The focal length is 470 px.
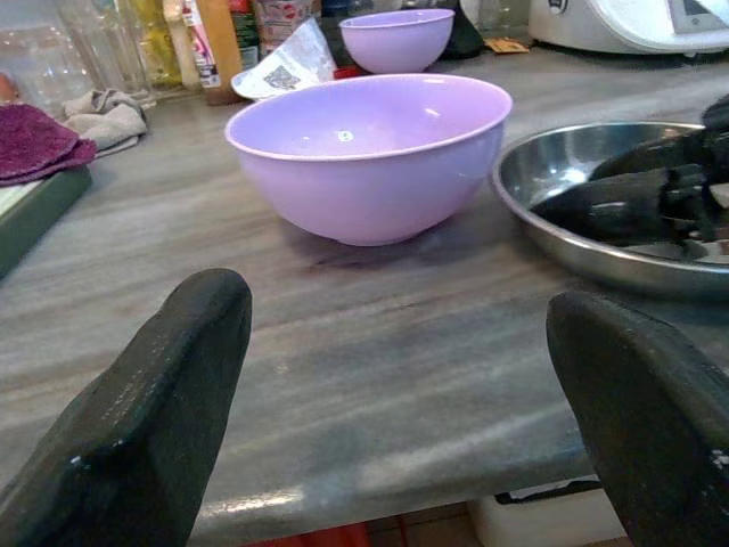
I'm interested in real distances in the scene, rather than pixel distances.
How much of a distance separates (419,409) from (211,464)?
0.09 m

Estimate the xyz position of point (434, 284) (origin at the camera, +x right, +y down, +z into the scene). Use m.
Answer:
(0.030, 0.005, 0.212)

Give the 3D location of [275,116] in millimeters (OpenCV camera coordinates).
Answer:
(-54, -91, 267)

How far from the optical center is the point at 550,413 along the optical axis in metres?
0.15

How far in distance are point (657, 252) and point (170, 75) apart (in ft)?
2.10

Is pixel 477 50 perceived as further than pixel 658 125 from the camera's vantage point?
Yes

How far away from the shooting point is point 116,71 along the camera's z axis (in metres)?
0.55

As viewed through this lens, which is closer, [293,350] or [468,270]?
[293,350]

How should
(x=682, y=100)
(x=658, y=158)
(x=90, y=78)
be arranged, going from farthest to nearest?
(x=90, y=78) > (x=682, y=100) > (x=658, y=158)

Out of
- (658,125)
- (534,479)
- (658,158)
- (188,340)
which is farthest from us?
(658,125)

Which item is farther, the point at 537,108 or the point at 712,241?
the point at 537,108

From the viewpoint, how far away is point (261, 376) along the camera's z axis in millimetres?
175

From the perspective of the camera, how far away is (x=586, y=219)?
7.85 inches

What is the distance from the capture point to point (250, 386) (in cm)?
17.1

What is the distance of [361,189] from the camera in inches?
7.39

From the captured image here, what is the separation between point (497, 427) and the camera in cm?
14.7

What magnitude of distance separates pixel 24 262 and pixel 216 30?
0.36 meters

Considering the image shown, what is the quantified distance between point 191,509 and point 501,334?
136 millimetres

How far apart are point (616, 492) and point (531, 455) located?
0.225ft

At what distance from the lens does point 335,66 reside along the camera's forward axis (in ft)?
1.92

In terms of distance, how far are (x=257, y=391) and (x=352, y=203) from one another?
0.08 m

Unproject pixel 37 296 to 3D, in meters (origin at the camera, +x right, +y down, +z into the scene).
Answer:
(-0.173, 0.012, 0.239)

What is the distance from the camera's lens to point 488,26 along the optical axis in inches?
27.10
